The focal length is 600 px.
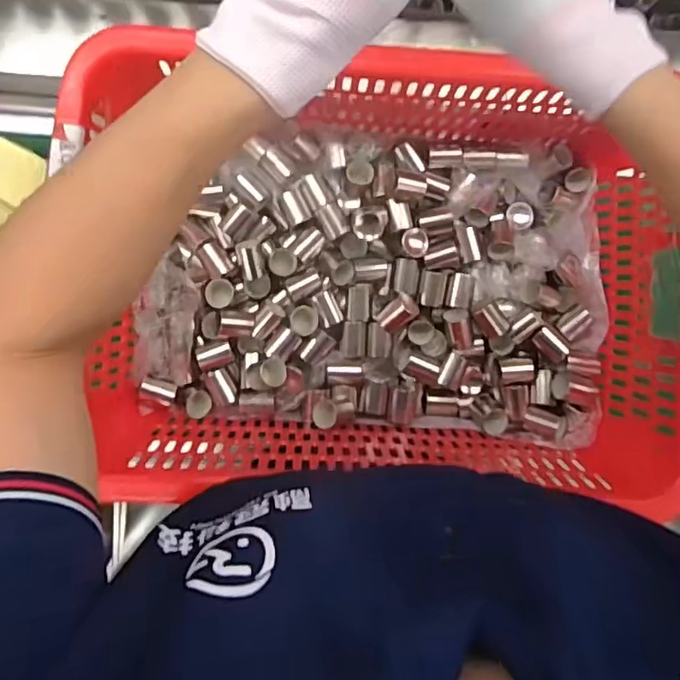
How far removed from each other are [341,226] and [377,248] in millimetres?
49

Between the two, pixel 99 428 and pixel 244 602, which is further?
pixel 99 428

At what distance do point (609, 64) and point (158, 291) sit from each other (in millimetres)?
431

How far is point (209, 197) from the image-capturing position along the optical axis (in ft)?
1.913

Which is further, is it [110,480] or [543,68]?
[110,480]

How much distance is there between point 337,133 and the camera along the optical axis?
0.556 metres

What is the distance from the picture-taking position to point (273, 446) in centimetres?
53.2

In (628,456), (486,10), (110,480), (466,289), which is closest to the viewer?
(486,10)

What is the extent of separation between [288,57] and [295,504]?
209mm

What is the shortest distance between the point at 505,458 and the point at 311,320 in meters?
0.217

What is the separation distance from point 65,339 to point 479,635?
22.3 centimetres

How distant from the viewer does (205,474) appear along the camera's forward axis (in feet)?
1.562

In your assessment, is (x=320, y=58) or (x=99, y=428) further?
(x=99, y=428)

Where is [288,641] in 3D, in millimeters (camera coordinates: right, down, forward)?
(-19, 109, 239)

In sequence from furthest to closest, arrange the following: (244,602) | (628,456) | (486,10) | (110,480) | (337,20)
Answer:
(628,456), (110,480), (486,10), (244,602), (337,20)

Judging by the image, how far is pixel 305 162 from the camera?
57.0 centimetres

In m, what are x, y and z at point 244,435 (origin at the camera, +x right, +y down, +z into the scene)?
(-0.086, 0.080, 0.552)

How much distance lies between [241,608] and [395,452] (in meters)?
0.290

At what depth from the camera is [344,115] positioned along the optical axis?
21.19 inches

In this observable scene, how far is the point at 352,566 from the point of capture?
0.266 metres

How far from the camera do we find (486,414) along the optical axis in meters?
0.602

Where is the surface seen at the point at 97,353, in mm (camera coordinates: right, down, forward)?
(-211, 7, 523)

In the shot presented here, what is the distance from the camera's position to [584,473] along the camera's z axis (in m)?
0.527
